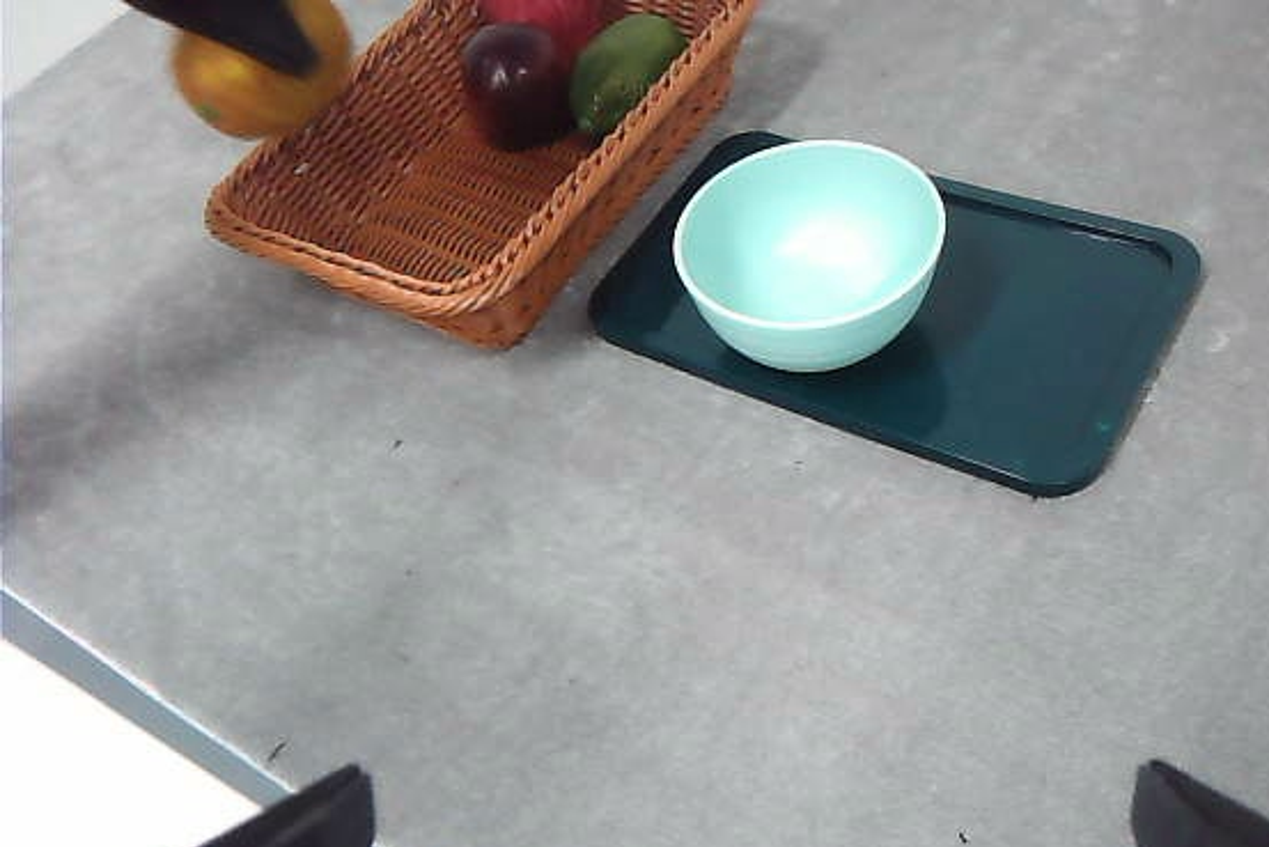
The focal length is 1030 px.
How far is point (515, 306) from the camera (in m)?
0.500
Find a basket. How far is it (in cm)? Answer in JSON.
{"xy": [384, 200], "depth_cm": 59.0}
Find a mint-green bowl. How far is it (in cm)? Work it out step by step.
Position in the image: (808, 246)
Opposite edges: (700, 310), (938, 191)
Apparent span = √((938 − 700)² + (310 − 191)²) = 266 px
Physical span ≈ 12.0 cm
Depth = focal length × physical span ÷ apparent span = 1030 × 12.0 ÷ 266 = 46.5 cm
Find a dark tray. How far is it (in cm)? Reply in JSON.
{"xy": [1017, 377], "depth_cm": 46.8}
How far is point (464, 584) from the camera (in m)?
0.452
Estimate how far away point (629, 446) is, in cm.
48.3
